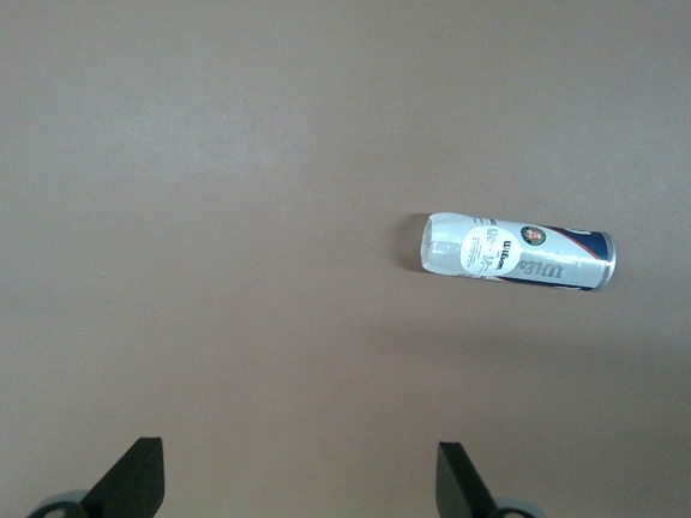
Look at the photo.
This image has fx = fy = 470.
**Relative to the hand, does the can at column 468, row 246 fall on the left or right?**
Right

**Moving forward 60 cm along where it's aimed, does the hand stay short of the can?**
No

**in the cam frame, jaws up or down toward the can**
Up

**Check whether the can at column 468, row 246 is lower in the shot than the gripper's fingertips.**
No

